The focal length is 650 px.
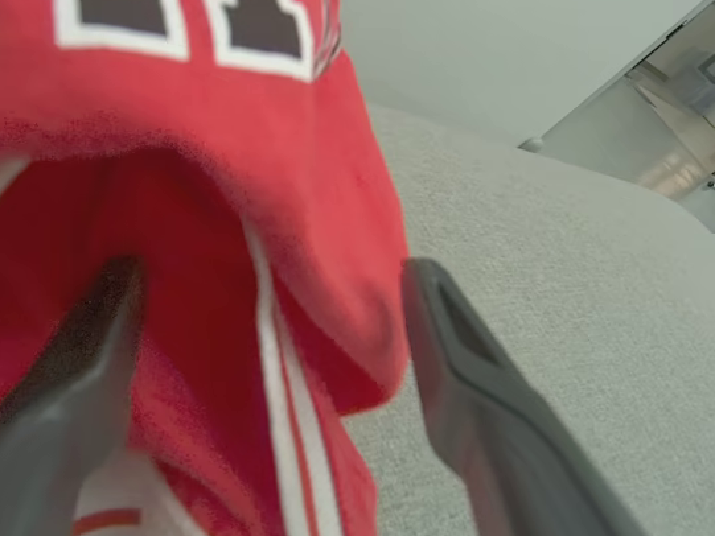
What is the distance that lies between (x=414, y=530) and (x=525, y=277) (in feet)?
0.664

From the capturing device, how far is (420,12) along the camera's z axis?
2.347 feet

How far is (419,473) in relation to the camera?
206mm

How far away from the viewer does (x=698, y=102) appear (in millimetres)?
4322

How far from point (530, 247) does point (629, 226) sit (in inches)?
8.37

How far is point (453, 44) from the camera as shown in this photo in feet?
2.567

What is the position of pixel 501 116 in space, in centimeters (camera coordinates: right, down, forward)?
(19.7, -21.3, 96.3)

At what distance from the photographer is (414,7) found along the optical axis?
2.311ft

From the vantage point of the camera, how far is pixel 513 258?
37.9 cm

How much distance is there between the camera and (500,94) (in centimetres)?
91.5

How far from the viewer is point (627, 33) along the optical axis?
919 millimetres

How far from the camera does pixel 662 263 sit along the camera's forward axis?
56.7 centimetres

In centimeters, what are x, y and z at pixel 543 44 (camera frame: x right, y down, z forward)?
(22.8, -28.0, 86.0)

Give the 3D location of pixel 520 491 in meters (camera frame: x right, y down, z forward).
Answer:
(0.018, 0.025, 0.075)
